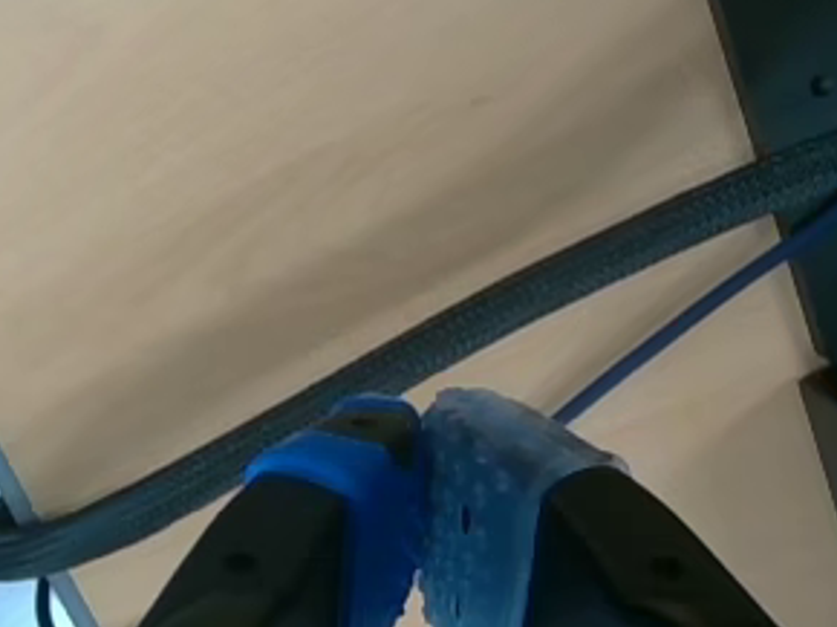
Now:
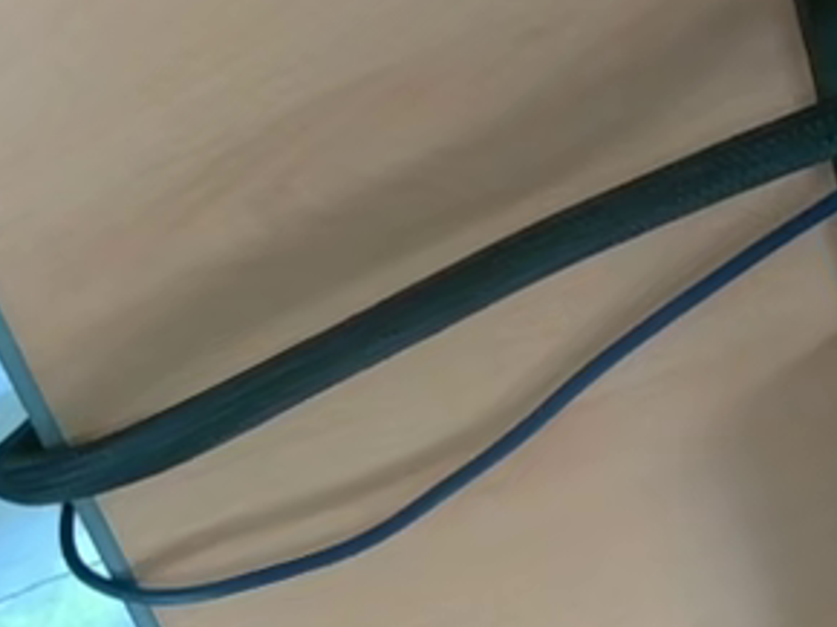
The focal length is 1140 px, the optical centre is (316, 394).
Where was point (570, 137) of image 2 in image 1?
[519, 201]
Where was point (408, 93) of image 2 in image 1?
[360, 165]
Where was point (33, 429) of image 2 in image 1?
[5, 506]
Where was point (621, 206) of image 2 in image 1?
[571, 267]
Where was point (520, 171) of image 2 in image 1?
[473, 236]
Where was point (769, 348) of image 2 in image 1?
[724, 397]
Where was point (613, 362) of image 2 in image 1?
[573, 417]
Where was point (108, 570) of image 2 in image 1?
out of view
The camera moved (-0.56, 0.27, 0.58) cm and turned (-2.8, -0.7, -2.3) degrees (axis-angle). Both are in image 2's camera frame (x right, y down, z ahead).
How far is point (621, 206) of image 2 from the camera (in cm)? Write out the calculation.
Same point in image 1: (571, 267)
Lens distortion: small
Without the rotation = (571, 267) rotated by (2.8, 0.7, 2.3) degrees = (593, 221)
Disparity in x = 593 - 621 = -28 px
Pixels from centre = 593 - 316 = 277 px
Depth = (focal length * move right - pixels from centre * move ahead) / disparity = (1140 * (-0.56) - 277 * 0.58) / (-28) = (-638.4 - 160.66) / (-28) = -799.06 / (-28) = 28.5 cm
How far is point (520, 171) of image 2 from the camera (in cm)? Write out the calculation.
Same point in image 1: (473, 236)
Lens distortion: small
Without the rotation = (473, 236) rotated by (2.8, 0.7, 2.3) degrees = (496, 185)
Disparity in x = 496 - 520 = -24 px
Pixels from centre = 496 - 316 = 180 px
Depth = (focal length * move right - pixels from centre * move ahead) / disparity = (1140 * (-0.56) - 180 * 0.58) / (-24) = (-638.4 - 104.4) / (-24) = -742.8 / (-24) = 30.9 cm
